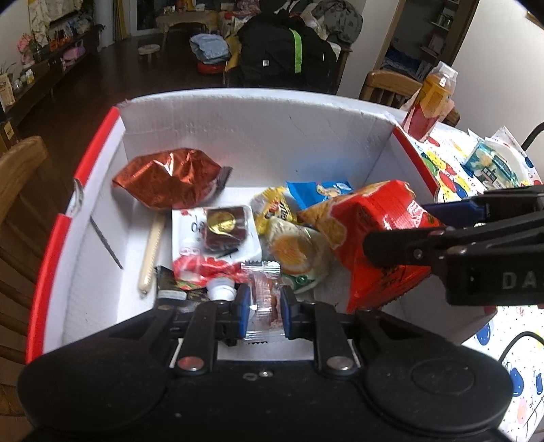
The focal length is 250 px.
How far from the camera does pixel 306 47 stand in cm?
141.7

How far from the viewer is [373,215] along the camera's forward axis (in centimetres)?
13.6

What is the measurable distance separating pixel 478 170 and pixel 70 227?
26.82 inches

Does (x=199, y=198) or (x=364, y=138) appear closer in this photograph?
(x=199, y=198)

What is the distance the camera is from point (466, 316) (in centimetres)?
13.8

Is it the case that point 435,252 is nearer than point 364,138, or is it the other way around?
point 435,252

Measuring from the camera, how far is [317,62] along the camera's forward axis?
1492mm

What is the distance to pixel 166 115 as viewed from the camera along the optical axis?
0.635 ft

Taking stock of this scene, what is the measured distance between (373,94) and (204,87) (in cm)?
157.8

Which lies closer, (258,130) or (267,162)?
(258,130)

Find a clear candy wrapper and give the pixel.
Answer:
[262, 298]

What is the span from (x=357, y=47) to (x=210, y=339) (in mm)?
2292

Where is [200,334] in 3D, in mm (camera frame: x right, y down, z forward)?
(-21, 33, 75)

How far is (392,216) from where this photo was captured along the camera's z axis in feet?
0.444

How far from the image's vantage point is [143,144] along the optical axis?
8.29 inches

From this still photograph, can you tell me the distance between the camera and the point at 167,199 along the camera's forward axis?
0.198 meters

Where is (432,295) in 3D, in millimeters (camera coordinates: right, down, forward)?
(144, 56, 182)

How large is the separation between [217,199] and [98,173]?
0.447ft
